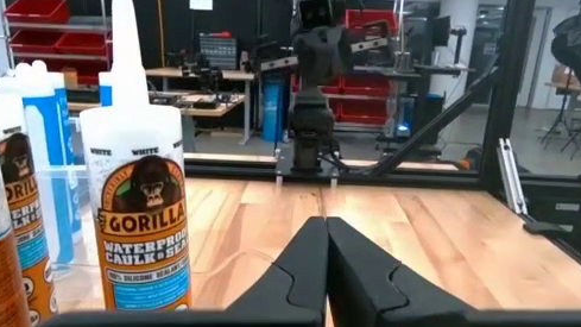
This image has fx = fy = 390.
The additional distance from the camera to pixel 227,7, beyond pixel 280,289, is 4.41m.
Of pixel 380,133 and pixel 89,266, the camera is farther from pixel 380,133.
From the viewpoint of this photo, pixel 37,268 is 0.25m away.
